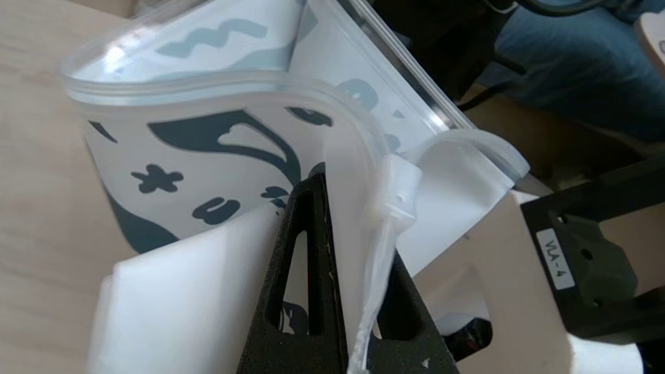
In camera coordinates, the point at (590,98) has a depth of 167 centimeters.
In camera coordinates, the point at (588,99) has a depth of 168 centimeters.
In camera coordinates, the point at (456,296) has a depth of 40 centimeters.
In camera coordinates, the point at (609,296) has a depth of 29 centimeters.
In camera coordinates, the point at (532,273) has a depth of 31 centimeters.
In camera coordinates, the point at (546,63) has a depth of 156 centimeters.
